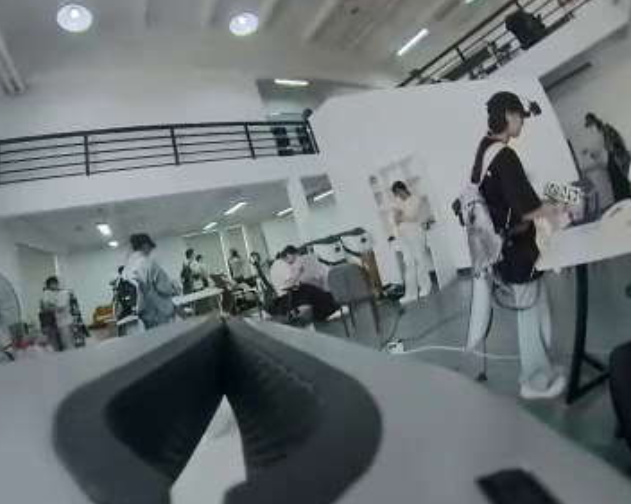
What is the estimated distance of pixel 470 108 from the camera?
3182 millimetres

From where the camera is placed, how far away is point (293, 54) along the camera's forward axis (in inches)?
217.41

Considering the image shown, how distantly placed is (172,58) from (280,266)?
4.50 metres

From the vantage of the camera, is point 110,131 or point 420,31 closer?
point 110,131

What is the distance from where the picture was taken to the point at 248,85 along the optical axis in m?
4.85

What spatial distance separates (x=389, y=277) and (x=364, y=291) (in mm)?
1675

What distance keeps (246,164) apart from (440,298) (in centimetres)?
358.5

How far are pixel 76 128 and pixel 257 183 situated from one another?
3317 millimetres

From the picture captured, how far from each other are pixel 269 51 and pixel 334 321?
5.83 meters

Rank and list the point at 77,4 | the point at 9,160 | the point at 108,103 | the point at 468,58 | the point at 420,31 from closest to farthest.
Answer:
the point at 77,4
the point at 9,160
the point at 108,103
the point at 468,58
the point at 420,31

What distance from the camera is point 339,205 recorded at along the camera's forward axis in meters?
5.21

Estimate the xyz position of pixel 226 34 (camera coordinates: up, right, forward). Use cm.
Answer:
(475.7, -170.7, 449.4)

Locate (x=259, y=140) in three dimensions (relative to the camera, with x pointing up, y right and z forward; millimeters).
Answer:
(2160, -1039, 4900)

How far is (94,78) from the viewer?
2959 mm

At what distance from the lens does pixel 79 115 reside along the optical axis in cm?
286.9

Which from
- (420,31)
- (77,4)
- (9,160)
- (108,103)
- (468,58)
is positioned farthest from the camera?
(420,31)

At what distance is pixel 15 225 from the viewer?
2812mm

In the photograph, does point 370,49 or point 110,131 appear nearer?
point 110,131

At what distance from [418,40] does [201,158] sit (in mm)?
6918

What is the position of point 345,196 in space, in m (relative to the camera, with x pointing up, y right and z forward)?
(1.005, 0.567, 5.055)

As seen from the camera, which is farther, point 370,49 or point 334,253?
point 370,49

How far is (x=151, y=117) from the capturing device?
3630 millimetres

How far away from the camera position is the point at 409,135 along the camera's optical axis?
12.678ft
